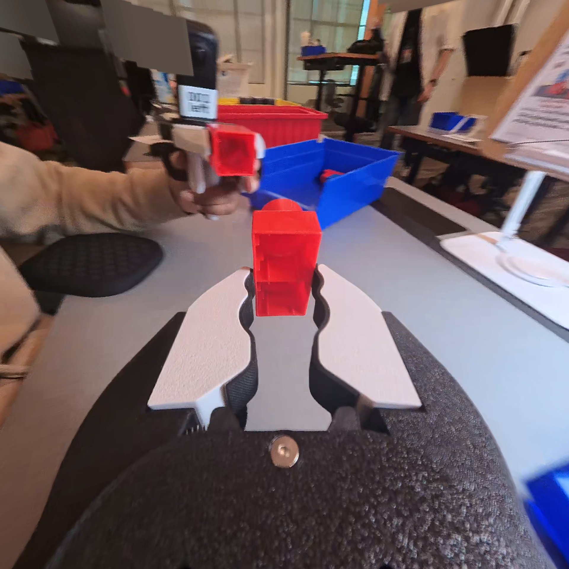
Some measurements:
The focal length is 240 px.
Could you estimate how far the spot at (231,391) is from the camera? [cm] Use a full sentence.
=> Along the camera's viewing axis, the spot at (231,391) is 6.8 centimetres out.
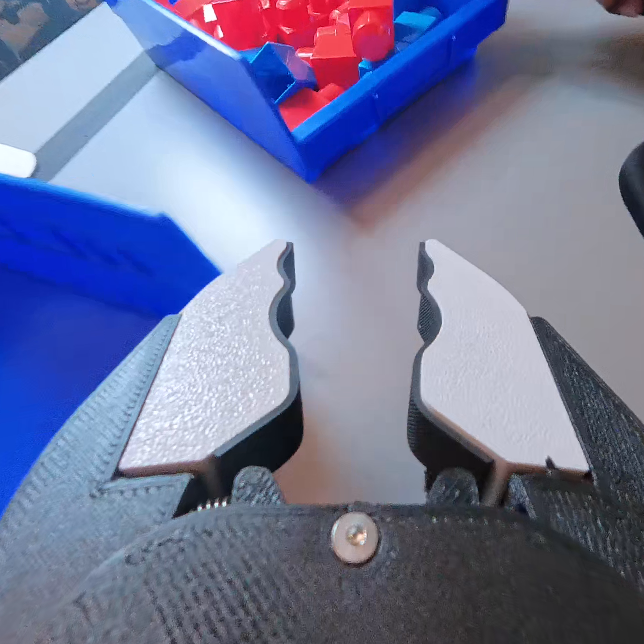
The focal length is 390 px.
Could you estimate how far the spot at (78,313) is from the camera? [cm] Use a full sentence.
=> Along the camera's viewing axis, the spot at (78,313) is 27.3 centimetres out.
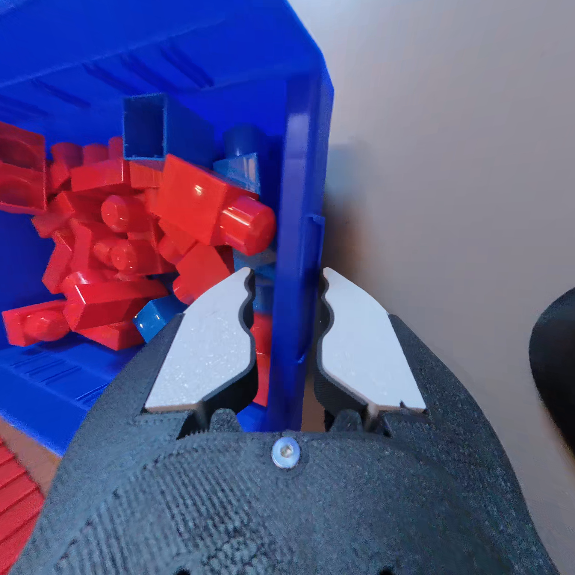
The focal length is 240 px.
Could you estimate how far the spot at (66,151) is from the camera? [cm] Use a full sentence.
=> Along the camera's viewing axis, the spot at (66,151) is 19.2 centimetres out.
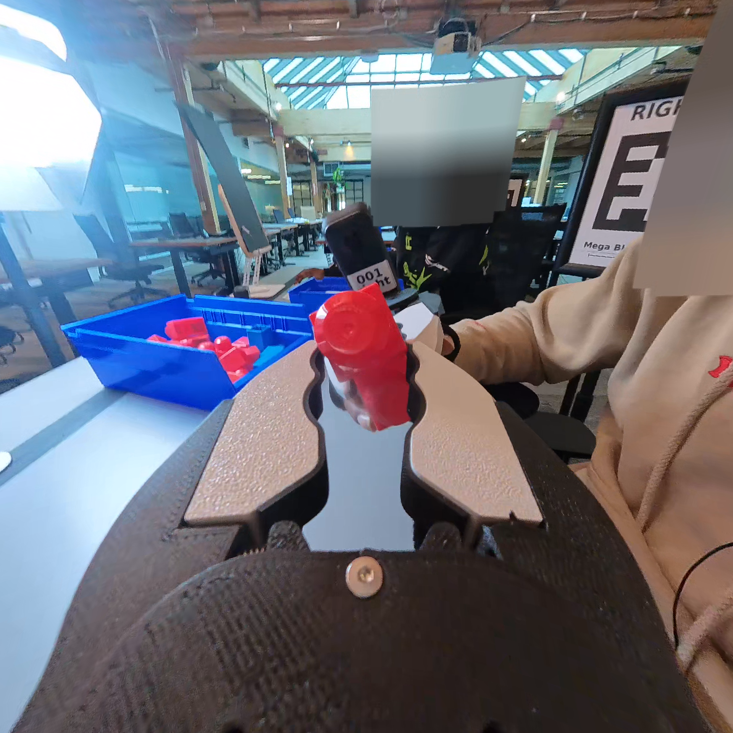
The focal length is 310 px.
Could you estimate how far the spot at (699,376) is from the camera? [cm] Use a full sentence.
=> Along the camera's viewing axis, the spot at (699,376) is 22.8 centimetres out.
